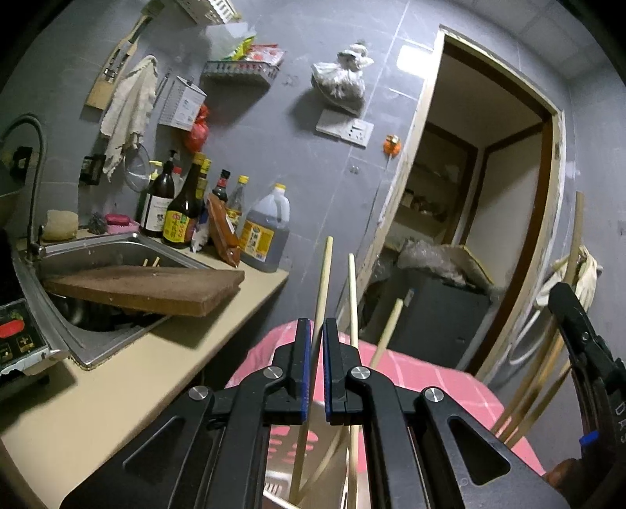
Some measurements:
between the spot at (454, 171) and the spot at (246, 251) which is further from camera
(a) the spot at (246, 251)
(b) the spot at (454, 171)
b
For the spot at (193, 104) and the spot at (209, 339), whose distance to the camera is larger?
(a) the spot at (209, 339)
(b) the spot at (193, 104)
b
I need to know if the spot at (422, 255) is closer than 60 cm to the camera.
(a) Yes
(b) No
b
